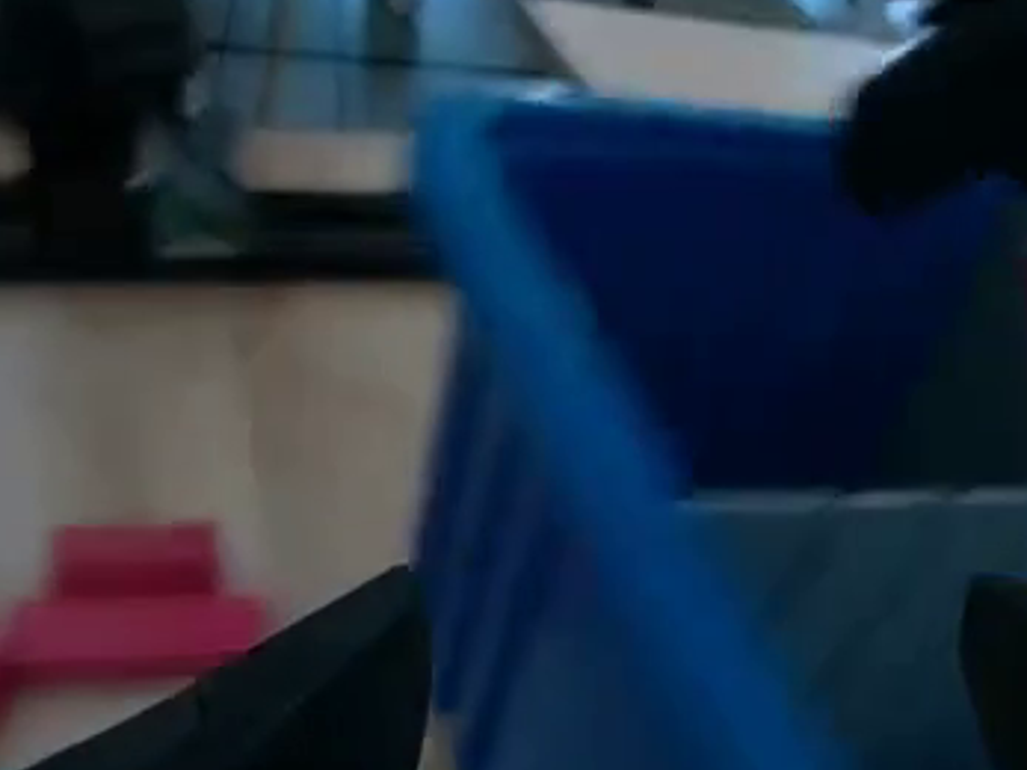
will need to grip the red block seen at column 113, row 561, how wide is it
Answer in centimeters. about 2.7 cm
